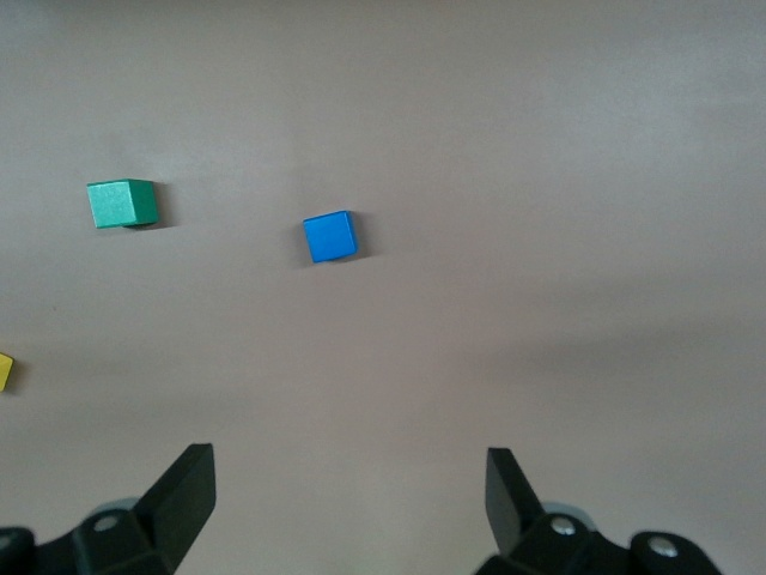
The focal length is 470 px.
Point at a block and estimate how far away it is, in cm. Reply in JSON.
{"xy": [121, 203], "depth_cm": 51.0}
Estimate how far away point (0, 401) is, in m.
0.609
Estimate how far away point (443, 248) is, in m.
0.562
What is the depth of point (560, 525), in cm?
10.4
